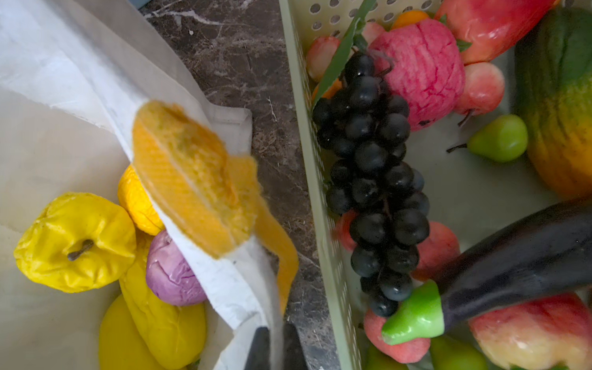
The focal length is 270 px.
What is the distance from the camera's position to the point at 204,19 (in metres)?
0.287

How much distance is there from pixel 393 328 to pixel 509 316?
0.068 meters

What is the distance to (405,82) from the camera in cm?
17.6

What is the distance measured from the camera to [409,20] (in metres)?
0.214

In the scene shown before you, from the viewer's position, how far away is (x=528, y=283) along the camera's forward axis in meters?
0.148

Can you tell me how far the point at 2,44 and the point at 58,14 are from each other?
57mm

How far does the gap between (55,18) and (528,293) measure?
22.1cm

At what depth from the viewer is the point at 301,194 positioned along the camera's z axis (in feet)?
0.792

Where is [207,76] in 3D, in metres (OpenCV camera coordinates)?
(-0.095, -0.108, 0.276)

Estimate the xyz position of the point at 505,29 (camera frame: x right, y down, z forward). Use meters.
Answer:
(0.138, -0.097, 0.189)

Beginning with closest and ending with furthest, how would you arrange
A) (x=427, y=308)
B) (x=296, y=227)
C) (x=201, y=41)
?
(x=427, y=308) → (x=296, y=227) → (x=201, y=41)

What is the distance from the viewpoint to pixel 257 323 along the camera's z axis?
77 millimetres

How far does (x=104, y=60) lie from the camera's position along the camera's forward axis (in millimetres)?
67

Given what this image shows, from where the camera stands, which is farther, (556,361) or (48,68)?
(556,361)

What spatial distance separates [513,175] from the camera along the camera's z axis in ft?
0.708

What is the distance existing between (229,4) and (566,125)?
0.987ft

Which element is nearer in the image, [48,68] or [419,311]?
[48,68]

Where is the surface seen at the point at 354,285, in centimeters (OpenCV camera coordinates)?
(4.7, 7.7, 22.1)

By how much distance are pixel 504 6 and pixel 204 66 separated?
0.826 feet

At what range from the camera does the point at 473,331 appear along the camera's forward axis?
18.4 cm

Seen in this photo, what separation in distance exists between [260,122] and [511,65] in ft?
0.688

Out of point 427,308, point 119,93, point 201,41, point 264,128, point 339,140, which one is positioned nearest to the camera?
point 119,93

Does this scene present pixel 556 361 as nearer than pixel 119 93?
No
